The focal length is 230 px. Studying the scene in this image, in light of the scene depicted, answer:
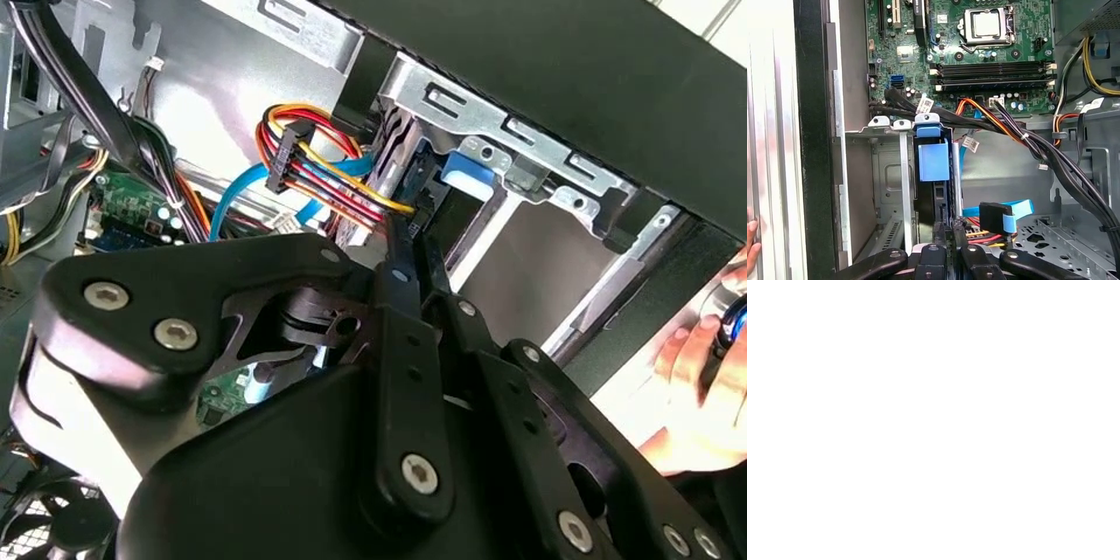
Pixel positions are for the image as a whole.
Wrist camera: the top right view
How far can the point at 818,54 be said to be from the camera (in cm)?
14.6

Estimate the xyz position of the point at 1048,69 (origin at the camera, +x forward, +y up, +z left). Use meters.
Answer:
(0.290, 0.093, -0.145)

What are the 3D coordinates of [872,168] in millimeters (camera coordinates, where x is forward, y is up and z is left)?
(317, -36, 84)

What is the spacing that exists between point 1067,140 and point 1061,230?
0.117 metres

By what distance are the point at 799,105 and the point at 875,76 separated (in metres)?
0.165

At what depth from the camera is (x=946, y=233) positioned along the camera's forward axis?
148 mm

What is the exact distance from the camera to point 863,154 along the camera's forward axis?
0.277 meters

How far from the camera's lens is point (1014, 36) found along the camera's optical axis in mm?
303

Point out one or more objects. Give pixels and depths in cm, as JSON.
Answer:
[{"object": "disk", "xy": [933, 160], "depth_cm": 16.4}, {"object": "loose blue connector", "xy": [997, 212], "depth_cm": 11.0}, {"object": "motherboard", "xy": [980, 53], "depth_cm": 30.4}]

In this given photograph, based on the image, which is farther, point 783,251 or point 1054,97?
point 783,251

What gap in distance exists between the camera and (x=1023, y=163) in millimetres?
323

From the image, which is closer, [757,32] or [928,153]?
[928,153]

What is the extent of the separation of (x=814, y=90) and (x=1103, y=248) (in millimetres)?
298

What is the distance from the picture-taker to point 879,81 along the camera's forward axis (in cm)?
30.3

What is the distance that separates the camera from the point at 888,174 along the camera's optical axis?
31.8 centimetres

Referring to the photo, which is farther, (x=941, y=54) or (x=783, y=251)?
(x=783, y=251)

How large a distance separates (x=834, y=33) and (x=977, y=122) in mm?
156

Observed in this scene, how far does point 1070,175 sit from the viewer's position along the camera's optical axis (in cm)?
20.7
